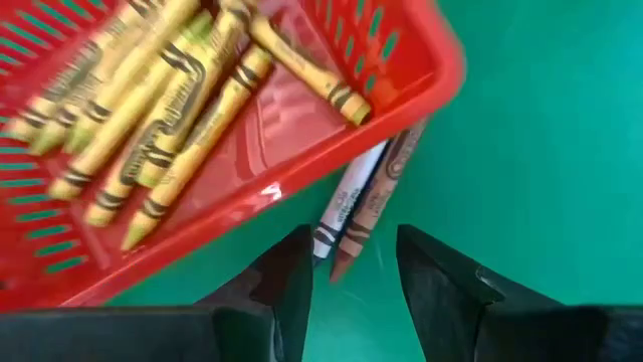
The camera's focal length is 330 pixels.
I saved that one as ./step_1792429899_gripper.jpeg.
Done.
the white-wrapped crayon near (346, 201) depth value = 12.1 cm
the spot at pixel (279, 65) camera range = 12.7 cm
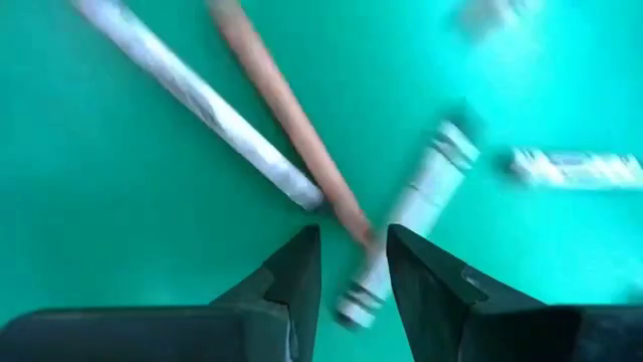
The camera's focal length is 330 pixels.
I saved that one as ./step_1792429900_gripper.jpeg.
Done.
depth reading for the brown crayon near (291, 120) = 10.1 cm
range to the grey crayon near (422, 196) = 11.6 cm
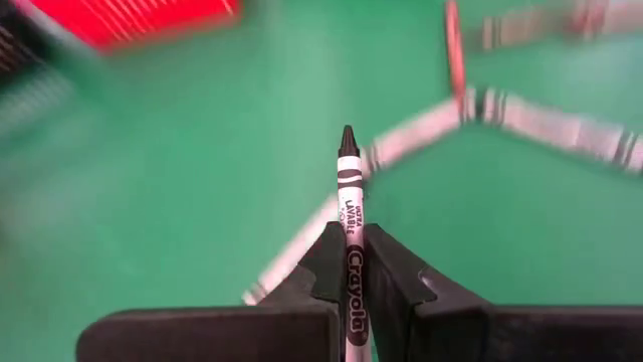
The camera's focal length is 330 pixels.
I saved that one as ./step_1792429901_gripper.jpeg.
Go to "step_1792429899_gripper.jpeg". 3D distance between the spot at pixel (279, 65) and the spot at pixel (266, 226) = 6.3 cm
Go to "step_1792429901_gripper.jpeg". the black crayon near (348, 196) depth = 10.2 cm
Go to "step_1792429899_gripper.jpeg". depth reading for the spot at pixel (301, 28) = 12.9 cm
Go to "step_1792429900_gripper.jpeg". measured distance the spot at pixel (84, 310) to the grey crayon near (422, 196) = 10.1 cm
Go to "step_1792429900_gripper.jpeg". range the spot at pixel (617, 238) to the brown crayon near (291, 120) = 15.9 cm
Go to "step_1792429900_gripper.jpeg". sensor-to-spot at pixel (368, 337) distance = 12.1 cm
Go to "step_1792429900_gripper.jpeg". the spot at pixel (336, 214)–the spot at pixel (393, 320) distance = 4.9 cm
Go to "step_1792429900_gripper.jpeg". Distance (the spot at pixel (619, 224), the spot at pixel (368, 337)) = 12.8 cm
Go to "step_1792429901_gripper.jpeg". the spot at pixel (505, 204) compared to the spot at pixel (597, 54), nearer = the spot at pixel (505, 204)
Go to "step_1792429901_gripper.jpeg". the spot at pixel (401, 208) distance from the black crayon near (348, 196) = 6.5 cm
